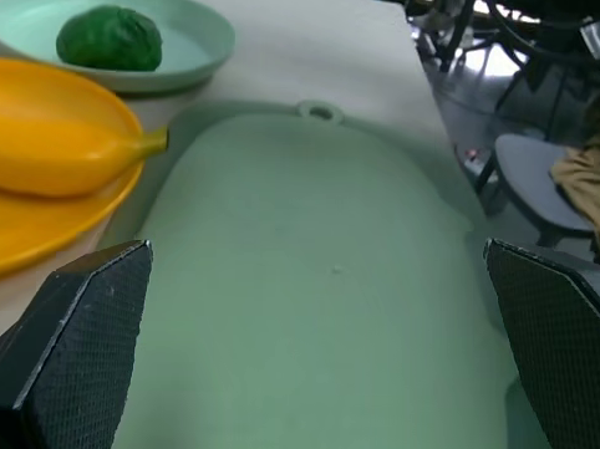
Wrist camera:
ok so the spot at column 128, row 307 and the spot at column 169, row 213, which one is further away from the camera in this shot the spot at column 169, row 213
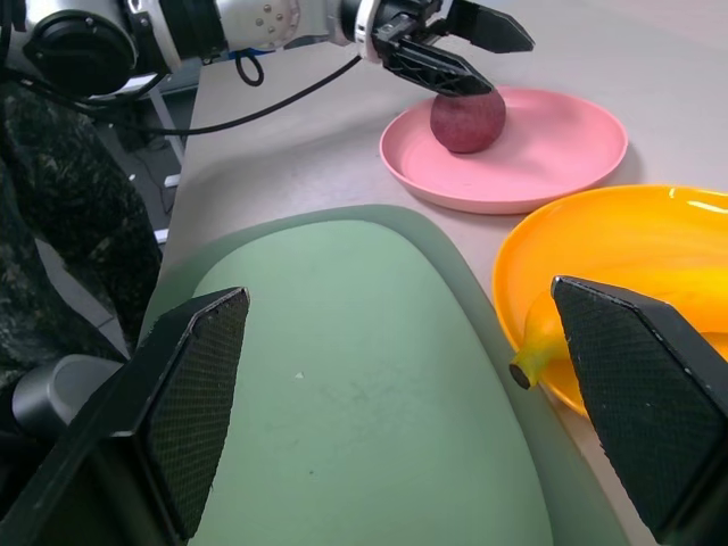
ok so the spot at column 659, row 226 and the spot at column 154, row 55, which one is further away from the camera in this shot the spot at column 154, row 55
